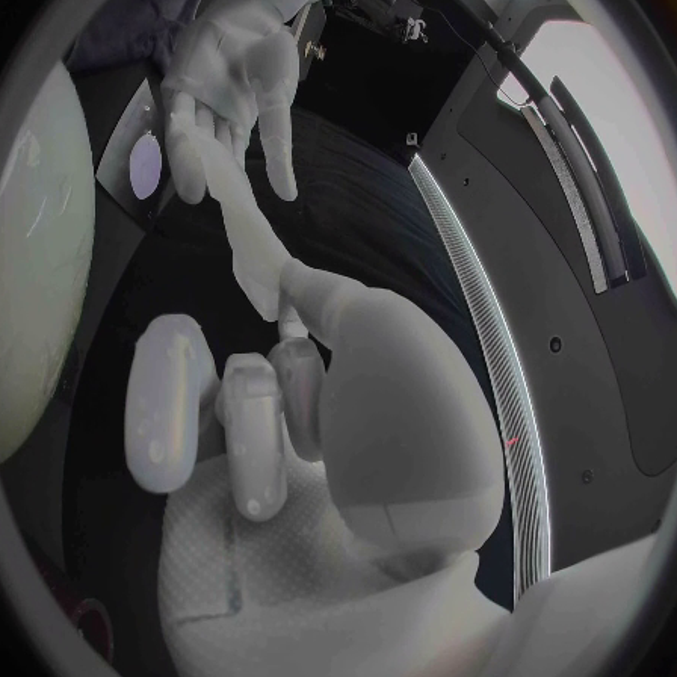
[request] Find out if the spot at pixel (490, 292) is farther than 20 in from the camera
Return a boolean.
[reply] true
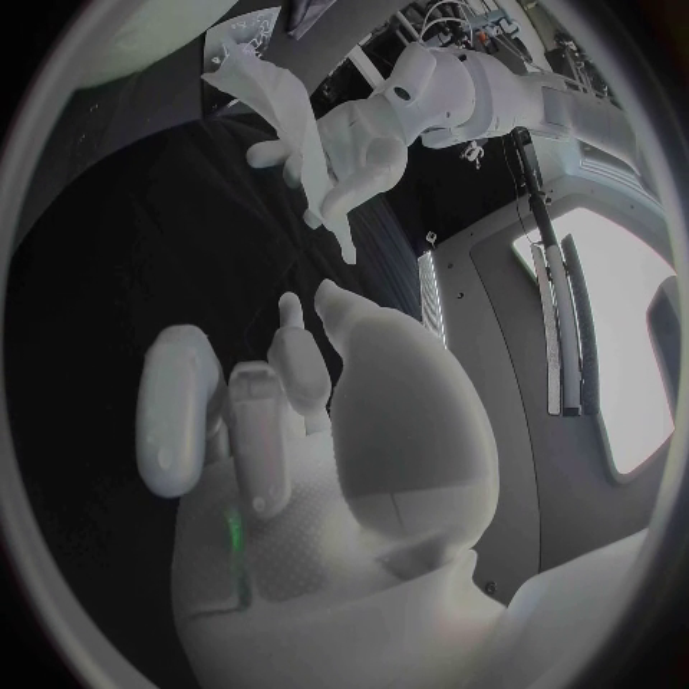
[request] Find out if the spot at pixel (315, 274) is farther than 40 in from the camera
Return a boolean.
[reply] false
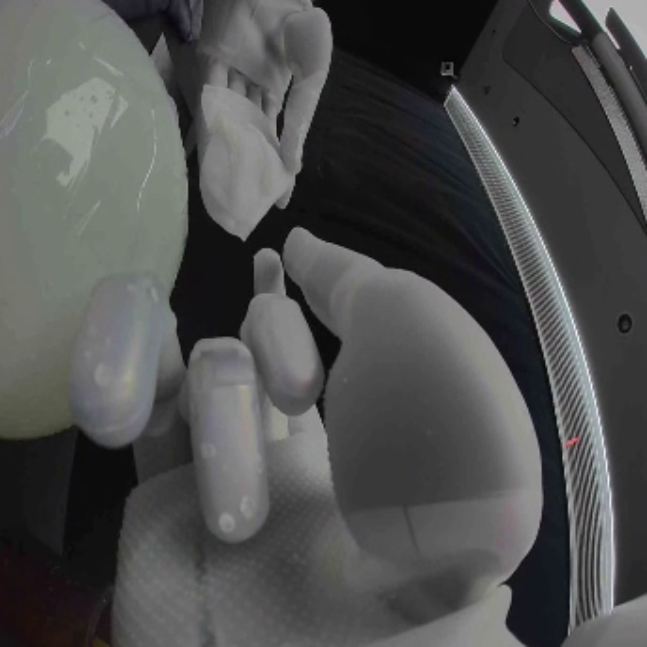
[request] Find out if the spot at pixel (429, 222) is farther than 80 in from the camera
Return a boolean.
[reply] false
